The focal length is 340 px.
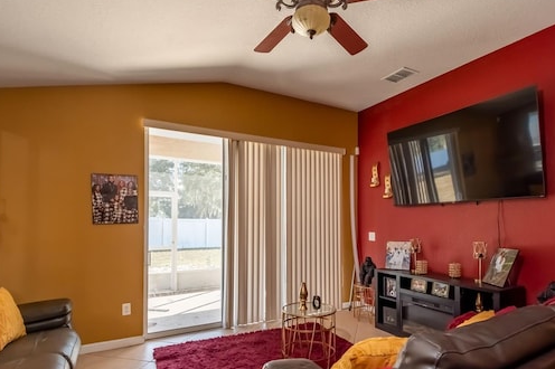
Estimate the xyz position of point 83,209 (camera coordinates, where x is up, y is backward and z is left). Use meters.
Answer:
(-0.24, -3.19, 1.80)

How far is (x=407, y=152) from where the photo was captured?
147 inches

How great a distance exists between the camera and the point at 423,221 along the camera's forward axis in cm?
376

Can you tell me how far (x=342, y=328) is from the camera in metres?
3.78

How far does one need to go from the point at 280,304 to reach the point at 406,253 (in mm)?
1618

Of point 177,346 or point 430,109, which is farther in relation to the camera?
point 430,109

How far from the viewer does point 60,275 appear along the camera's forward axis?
3.06m

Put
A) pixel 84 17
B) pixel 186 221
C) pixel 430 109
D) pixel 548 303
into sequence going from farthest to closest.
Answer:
1. pixel 186 221
2. pixel 430 109
3. pixel 84 17
4. pixel 548 303

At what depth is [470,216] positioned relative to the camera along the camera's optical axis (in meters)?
3.25

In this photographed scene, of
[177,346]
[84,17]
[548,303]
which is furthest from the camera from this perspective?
[177,346]

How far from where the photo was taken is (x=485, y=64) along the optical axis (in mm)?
3221

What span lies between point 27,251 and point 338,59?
10.8ft

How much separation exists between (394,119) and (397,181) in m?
0.85

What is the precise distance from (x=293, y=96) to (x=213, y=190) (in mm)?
2551

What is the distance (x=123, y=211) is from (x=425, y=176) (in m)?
3.13

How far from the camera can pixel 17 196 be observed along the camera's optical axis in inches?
118

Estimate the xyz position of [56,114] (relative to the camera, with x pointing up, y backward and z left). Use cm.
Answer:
(63, -317, 200)

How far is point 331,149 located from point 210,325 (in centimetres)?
270

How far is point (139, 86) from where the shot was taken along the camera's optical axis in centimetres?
352

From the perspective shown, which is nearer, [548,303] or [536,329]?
[536,329]

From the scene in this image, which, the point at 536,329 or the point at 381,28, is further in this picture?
the point at 381,28

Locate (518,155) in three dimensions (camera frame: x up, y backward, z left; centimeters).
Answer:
(23, -273, -201)

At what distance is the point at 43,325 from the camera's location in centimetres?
258
